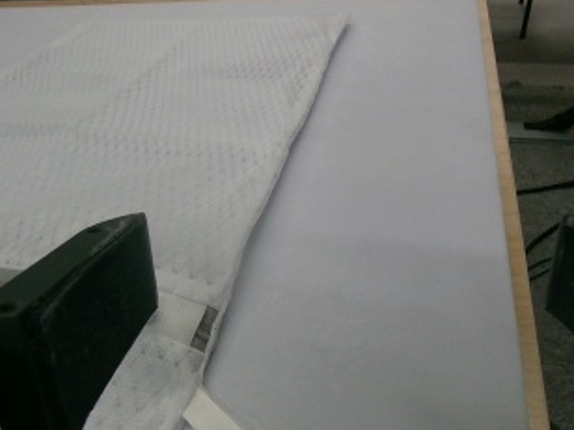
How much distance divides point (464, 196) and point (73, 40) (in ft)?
1.371

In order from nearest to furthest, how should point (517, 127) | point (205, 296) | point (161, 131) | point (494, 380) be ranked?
point (494, 380) → point (205, 296) → point (161, 131) → point (517, 127)

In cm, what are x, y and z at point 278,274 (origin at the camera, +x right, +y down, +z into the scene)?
(-0.3, 2.6, 17.8)

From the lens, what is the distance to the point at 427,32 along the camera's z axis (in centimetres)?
31.5

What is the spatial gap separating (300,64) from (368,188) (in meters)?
0.147

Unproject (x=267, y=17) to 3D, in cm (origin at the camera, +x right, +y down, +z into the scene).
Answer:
(-1.8, -18.6, 38.2)

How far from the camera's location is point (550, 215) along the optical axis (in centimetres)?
106.4

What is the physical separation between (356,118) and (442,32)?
137 millimetres

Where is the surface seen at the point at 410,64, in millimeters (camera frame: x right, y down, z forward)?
(89, -108, 282)

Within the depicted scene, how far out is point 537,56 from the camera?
60.94 inches

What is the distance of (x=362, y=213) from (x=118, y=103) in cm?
21.8

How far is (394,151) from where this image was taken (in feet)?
0.717

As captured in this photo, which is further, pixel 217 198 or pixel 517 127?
pixel 517 127

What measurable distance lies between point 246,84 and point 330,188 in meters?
0.134

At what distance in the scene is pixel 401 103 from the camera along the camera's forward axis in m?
0.250

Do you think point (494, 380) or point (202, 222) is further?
point (202, 222)

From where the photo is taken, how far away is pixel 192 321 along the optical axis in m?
0.167

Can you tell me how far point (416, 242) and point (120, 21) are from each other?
1.372 feet

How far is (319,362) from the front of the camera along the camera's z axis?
0.483 ft

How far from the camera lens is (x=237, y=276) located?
18.2cm

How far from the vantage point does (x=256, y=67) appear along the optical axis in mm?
316

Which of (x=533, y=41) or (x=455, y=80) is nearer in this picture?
(x=455, y=80)

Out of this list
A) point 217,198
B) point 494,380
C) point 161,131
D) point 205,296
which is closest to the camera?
point 494,380
